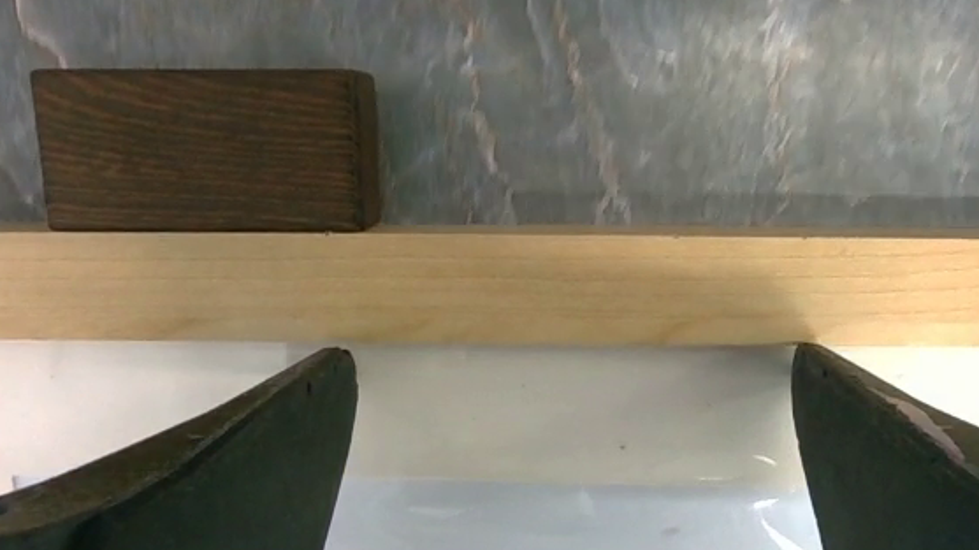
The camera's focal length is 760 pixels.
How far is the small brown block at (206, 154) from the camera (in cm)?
13.9
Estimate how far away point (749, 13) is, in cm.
14.9
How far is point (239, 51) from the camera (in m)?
0.149
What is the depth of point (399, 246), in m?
0.143
